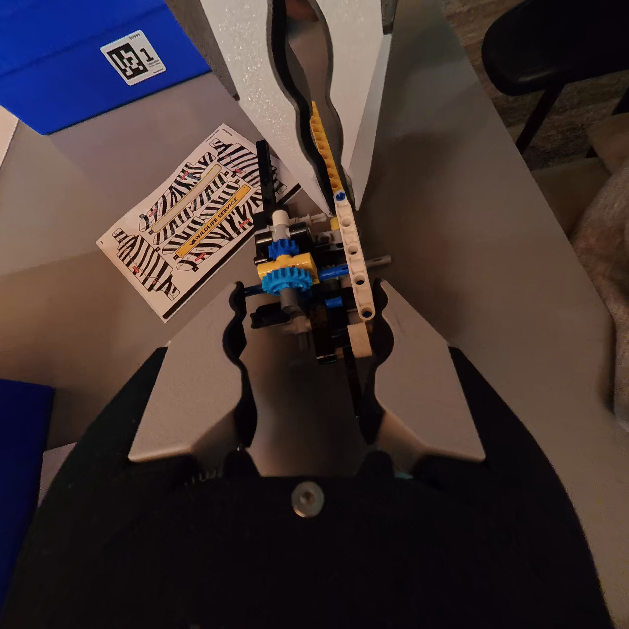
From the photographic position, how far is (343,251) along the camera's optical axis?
0.147 meters

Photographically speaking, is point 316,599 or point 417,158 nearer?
point 316,599

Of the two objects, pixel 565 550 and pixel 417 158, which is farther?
pixel 417 158

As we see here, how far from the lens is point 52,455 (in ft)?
0.539

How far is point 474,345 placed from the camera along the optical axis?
5.72 inches

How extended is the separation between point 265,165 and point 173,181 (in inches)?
3.48

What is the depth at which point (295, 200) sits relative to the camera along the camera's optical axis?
0.642ft

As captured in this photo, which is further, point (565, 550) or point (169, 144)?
point (169, 144)

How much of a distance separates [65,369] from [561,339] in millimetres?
303

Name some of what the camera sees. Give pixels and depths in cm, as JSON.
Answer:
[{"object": "zebra-striped sticker sheet", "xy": [199, 219], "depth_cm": 20.7}, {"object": "dark chair", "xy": [555, 44], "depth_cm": 18.1}, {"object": "blue box", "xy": [60, 44], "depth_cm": 21.7}, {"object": "lego assembly", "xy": [289, 268], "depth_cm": 11.5}, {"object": "grey table", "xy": [461, 236], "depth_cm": 16.5}]

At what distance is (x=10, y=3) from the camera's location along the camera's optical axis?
0.190 metres

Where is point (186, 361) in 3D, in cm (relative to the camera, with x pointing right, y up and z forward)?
(-4.1, -1.5, 8.6)

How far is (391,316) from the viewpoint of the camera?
0.107 meters

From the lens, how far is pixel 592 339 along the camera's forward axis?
13.6 centimetres

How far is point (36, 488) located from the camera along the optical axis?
160mm

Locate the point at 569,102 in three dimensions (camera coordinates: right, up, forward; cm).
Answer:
(94.0, 78.4, 100.5)

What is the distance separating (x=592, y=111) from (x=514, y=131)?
10.35 inches

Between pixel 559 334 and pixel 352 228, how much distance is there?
0.119 m
